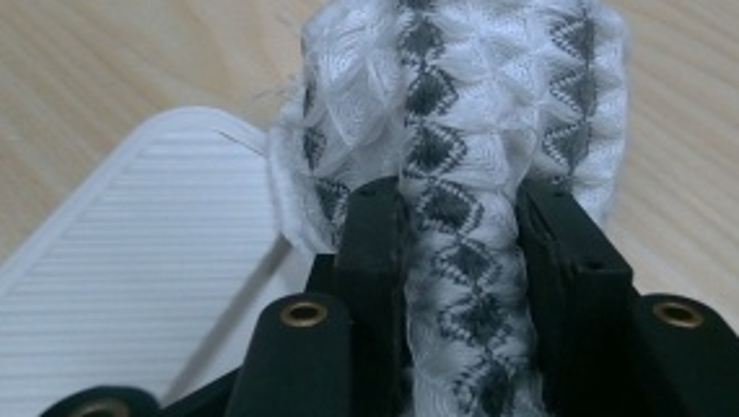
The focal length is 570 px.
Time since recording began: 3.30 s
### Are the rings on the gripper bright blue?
No, they're brass-coloured.

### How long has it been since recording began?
It has been 3.30 s since recording began.

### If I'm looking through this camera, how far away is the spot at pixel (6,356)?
Roughly 123 mm from the viewpoint.

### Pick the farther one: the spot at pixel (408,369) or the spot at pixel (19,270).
The spot at pixel (19,270) lies farther out.

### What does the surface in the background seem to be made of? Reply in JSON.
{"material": "wood"}

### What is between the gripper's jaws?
Part of a white fabric item with dark diamond patterns is between the jaws.

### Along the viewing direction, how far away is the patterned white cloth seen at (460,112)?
I'd estimate 78 mm.

